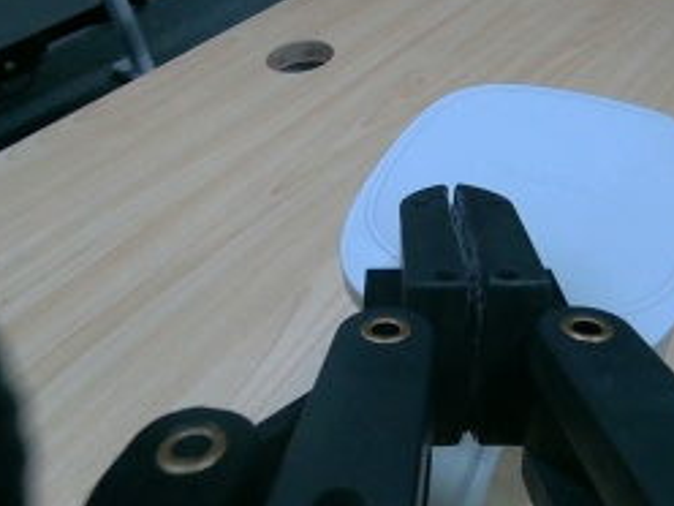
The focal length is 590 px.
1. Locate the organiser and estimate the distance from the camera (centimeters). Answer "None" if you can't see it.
None
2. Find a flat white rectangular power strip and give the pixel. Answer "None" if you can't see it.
None
